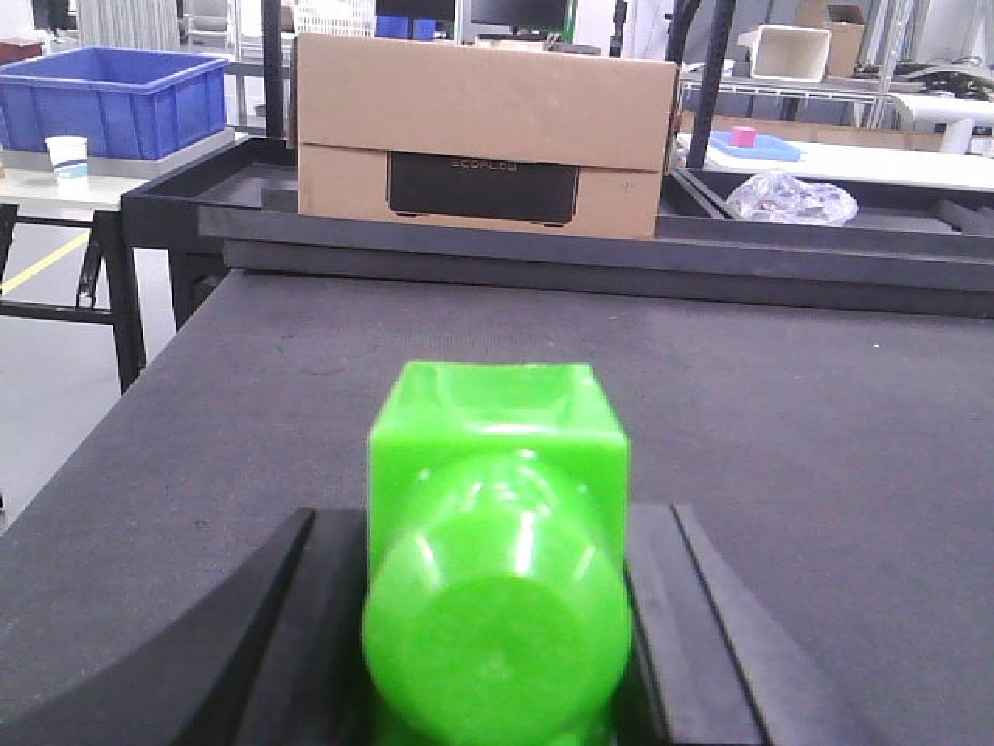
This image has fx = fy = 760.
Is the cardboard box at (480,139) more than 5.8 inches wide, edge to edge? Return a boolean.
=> true
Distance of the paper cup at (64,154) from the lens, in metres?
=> about 1.406 metres
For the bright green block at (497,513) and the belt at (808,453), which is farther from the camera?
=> the belt
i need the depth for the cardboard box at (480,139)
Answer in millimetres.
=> about 943 millimetres
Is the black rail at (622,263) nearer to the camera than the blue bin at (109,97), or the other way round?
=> the black rail
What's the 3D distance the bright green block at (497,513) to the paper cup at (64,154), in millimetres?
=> about 1569 millimetres
